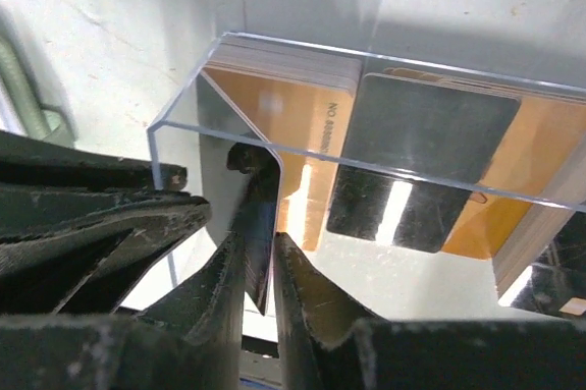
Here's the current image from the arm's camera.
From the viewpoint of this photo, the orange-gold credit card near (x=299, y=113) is 153 millimetres away.
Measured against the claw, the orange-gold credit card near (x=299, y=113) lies right.
